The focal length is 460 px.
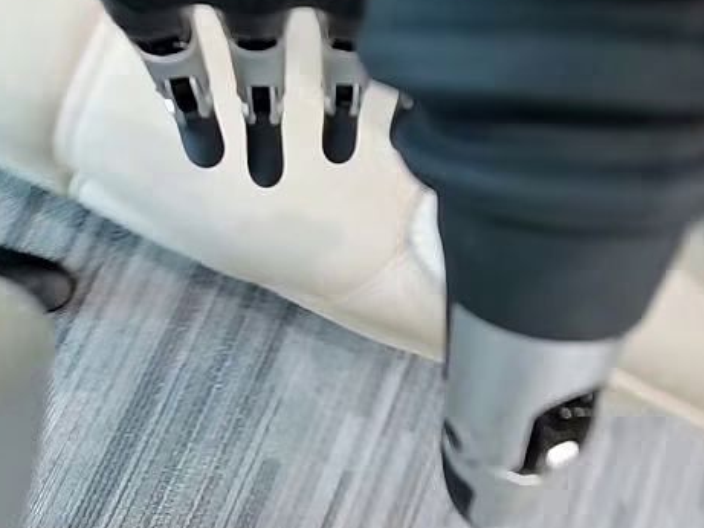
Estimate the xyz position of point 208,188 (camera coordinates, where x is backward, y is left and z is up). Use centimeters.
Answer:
(-24.2, 7.7, 4.1)

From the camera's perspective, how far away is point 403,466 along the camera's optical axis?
29.50 inches

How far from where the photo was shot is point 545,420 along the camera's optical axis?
7.2cm

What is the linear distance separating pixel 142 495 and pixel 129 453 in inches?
2.21

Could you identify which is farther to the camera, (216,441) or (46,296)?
(216,441)

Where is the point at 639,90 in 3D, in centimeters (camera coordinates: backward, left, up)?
(-4.9, -2.9, 1.8)

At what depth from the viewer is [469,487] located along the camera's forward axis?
0.091 meters

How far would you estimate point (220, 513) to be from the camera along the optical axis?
1.985 ft

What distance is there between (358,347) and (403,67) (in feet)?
2.191

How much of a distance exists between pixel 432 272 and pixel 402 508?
0.602 m

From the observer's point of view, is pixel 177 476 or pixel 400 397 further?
pixel 400 397

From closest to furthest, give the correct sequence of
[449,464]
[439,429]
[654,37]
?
1. [654,37]
2. [449,464]
3. [439,429]

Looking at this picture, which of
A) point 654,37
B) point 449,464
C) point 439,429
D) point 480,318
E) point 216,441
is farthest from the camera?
point 439,429

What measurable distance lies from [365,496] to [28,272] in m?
0.562

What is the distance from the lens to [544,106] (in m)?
0.051

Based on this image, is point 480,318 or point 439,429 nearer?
point 480,318

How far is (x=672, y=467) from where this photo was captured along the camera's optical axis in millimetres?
1112

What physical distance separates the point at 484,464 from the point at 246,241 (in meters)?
0.224

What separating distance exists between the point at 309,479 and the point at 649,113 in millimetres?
705

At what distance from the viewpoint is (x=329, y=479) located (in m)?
0.683

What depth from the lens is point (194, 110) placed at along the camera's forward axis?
0.140 m

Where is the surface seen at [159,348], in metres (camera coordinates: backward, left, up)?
(-0.564, 0.243, -0.107)

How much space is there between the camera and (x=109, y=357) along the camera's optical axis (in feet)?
1.755
